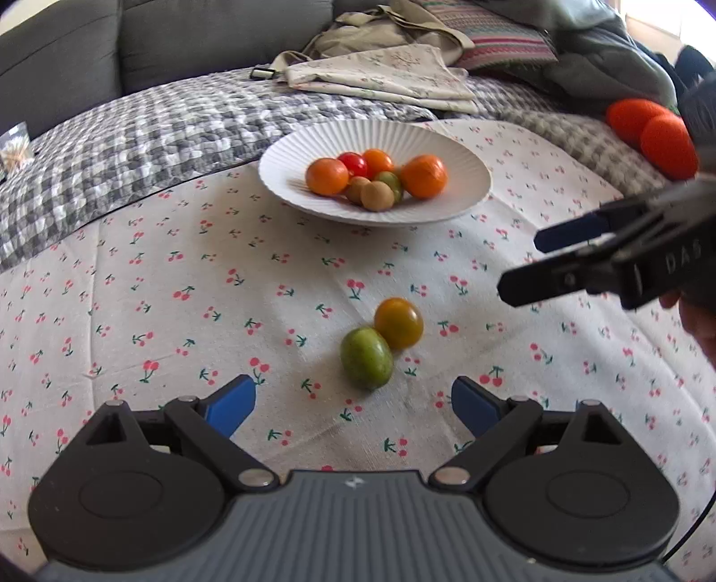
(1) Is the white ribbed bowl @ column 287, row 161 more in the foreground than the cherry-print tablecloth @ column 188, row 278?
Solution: No
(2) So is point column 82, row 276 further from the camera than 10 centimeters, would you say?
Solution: Yes
